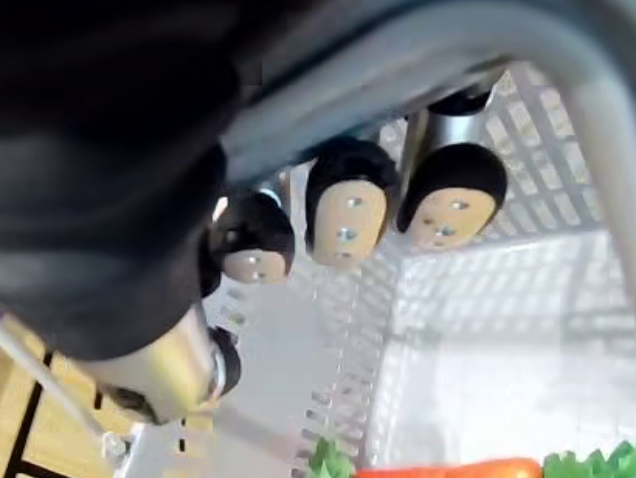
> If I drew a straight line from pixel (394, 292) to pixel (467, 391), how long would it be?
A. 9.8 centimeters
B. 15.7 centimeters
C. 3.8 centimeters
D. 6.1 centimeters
A
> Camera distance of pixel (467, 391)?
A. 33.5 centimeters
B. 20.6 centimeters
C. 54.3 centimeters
A
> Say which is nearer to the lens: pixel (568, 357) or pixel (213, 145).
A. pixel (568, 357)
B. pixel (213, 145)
B
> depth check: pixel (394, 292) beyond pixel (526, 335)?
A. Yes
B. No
A
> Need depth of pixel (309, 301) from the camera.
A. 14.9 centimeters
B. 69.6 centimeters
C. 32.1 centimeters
C
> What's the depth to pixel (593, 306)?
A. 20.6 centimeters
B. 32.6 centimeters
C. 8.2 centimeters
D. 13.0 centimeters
B
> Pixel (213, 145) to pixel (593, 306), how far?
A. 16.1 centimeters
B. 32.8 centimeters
B
